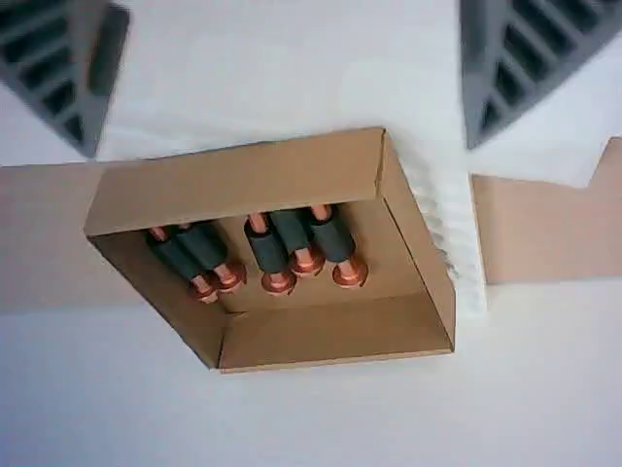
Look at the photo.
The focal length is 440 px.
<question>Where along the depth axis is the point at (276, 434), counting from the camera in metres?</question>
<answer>Around 0.334 meters.</answer>
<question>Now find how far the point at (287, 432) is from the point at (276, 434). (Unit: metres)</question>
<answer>Approximately 0.008 meters.</answer>
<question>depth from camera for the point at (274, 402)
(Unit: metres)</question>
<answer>About 0.358 meters from the camera.</answer>
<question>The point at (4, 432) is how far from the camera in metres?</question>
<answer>It's roughly 0.314 meters from the lens.</answer>
